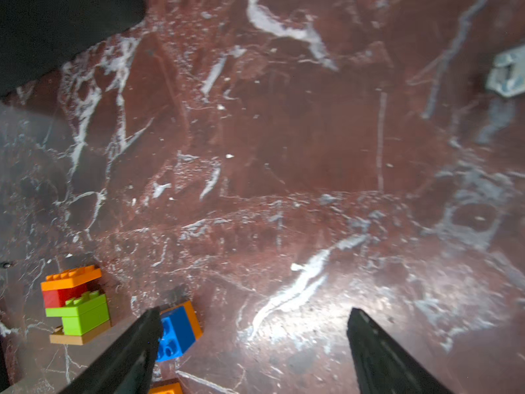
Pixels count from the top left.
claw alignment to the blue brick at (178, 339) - 64 mm left; 99 mm down
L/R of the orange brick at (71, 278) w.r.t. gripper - left
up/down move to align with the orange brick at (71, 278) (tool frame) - 98 mm down
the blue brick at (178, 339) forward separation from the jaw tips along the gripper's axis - 53 mm
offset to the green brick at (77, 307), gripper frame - 190 mm left; 121 mm down; 98 mm forward
